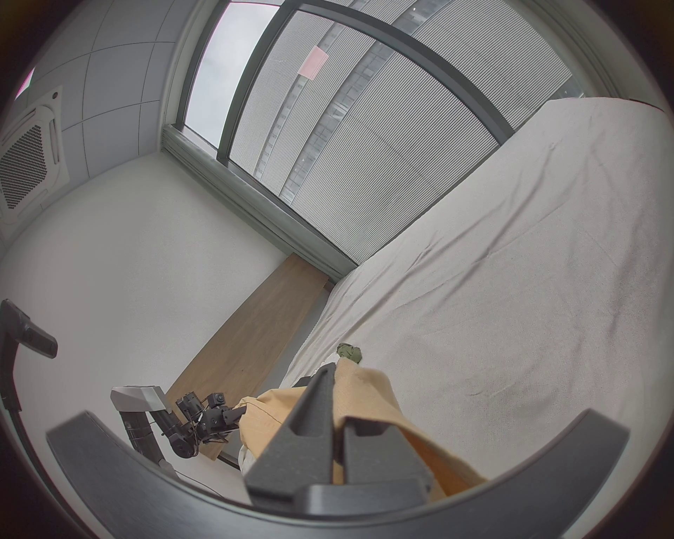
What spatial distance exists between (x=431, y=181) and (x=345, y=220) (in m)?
0.680

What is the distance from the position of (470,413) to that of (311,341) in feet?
3.073

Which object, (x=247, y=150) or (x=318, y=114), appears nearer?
(x=318, y=114)

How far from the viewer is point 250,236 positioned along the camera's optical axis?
4.942 ft

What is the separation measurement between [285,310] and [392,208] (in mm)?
1030

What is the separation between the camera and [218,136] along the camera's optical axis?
1303mm

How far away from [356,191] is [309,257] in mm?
649

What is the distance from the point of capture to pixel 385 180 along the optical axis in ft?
3.637

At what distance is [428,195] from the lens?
3.439ft

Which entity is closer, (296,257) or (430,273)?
(430,273)

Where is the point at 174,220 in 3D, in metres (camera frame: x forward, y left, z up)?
(1.142, 1.316, 0.406)

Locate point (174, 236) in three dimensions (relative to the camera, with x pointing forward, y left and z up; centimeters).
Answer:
(108.7, 123.5, 25.8)

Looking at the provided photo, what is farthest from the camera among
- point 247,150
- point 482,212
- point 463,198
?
point 247,150

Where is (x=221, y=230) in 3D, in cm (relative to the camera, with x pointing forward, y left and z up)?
(136.7, 97.1, 34.0)

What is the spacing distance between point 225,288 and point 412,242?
1211 millimetres

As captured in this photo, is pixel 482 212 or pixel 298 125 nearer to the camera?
pixel 482 212

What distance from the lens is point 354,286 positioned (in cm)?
113.3

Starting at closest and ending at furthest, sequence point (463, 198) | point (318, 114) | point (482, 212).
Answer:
point (482, 212)
point (463, 198)
point (318, 114)

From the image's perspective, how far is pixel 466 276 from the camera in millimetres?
396

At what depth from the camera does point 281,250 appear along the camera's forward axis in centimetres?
161.7

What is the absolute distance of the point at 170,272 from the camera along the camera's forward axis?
3.151 feet

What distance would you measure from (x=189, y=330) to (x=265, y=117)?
5.200 feet

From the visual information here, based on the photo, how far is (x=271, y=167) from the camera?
4.402ft
